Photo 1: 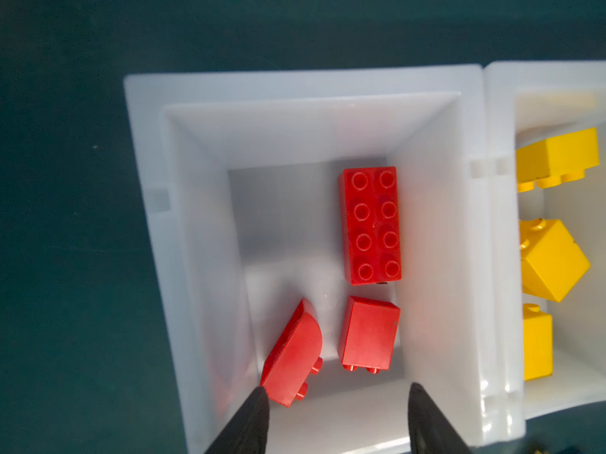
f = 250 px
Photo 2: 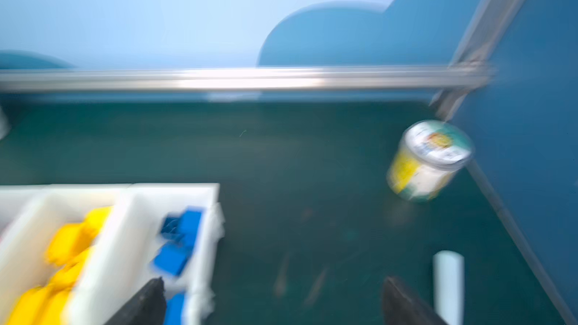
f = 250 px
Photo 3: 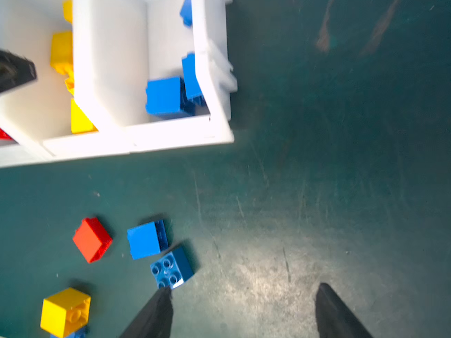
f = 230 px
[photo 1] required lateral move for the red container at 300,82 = Left
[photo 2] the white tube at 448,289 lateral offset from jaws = 22.2 cm right
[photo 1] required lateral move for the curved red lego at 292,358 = Left
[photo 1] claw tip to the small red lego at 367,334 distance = 7.0 cm
